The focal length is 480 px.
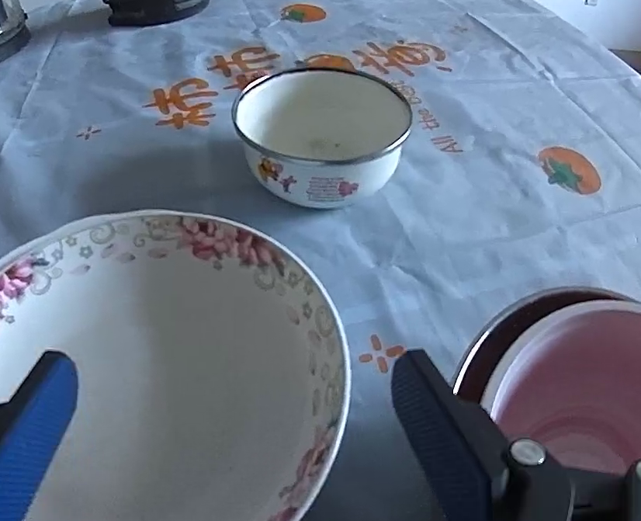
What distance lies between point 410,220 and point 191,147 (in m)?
0.160

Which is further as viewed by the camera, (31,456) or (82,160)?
(82,160)

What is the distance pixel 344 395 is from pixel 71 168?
0.270m

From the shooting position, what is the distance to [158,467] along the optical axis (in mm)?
168

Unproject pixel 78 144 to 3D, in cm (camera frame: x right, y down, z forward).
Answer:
(-18.5, -9.0, 32.4)

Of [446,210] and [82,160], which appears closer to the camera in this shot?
[446,210]

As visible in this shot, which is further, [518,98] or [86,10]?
[86,10]

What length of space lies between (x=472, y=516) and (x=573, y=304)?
11.8 centimetres

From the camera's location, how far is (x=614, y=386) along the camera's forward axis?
0.548ft

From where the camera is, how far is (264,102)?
291mm

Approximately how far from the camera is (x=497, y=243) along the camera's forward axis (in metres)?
0.268

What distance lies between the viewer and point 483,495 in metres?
0.073

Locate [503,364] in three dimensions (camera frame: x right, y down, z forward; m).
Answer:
(0.063, 0.035, 0.151)

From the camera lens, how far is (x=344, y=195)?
0.260 meters

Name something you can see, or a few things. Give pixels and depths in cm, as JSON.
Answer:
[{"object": "floral plate", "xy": [168, 383], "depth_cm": 19.5}, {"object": "small white enamel bowl", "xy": [323, 139], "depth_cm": 32.4}, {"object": "blue-grey persimmon-print tablecloth", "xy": [517, 73], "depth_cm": 41.1}]

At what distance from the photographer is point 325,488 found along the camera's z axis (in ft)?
0.586

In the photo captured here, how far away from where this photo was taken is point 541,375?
16.6 cm

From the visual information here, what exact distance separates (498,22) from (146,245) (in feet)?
1.660
